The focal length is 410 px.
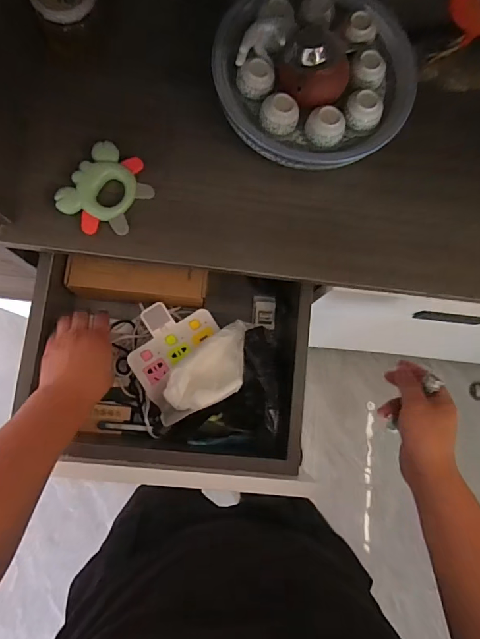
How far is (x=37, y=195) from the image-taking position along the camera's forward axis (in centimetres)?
47.9

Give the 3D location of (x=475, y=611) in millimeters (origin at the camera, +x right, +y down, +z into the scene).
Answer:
(211, 261, 367)

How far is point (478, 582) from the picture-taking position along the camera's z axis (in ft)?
1.221

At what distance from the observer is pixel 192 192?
1.671 ft

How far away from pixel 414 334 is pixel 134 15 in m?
1.336

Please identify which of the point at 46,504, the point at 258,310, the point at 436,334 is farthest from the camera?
the point at 436,334

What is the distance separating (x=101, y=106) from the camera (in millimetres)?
497

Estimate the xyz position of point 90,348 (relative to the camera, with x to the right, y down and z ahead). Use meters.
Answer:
(-0.185, 0.036, 0.506)

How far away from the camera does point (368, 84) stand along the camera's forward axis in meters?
0.497

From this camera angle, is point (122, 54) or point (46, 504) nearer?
point (122, 54)

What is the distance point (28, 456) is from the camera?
39.2cm

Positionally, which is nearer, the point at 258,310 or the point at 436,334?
the point at 258,310

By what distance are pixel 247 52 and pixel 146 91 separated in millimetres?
129

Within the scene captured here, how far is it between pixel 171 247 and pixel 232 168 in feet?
0.401

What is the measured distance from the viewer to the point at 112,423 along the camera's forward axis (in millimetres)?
610

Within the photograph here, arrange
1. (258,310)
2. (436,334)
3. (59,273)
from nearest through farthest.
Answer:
(59,273) → (258,310) → (436,334)

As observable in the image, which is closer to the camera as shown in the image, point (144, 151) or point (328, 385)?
point (144, 151)

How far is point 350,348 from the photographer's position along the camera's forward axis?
1553mm

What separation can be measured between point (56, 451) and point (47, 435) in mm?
19

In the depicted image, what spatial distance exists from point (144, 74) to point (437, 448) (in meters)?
0.546

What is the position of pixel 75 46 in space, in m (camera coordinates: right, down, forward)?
(-0.192, -0.320, 0.480)

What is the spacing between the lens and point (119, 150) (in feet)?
1.648

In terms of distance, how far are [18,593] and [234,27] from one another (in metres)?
1.600
